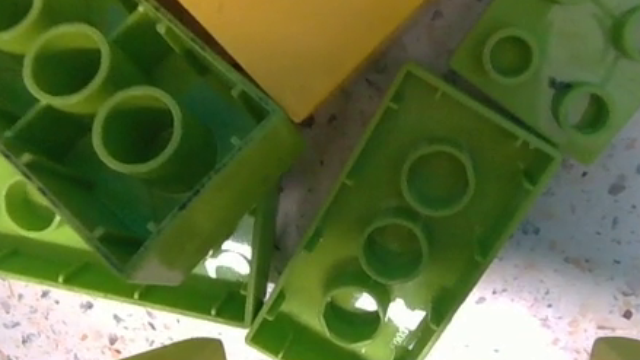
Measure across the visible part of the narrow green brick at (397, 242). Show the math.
True span ≈ 3.1 cm
Edges: (328, 202), (472, 287)
Apparent span = sqrt((472 - 328)^2 + (287 - 202)^2) = 167 px
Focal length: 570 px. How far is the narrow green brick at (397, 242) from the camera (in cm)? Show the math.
Distance = focal length * true span / apparent span = 570 * 3.1 / 167 = 10.6 cm
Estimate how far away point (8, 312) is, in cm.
13.3
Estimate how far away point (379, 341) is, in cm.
11.6
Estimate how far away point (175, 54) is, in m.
0.095
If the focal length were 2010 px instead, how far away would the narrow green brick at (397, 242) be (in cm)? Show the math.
Distance = focal length * true span / apparent span = 2010 * 3.1 / 167 = 37.3 cm
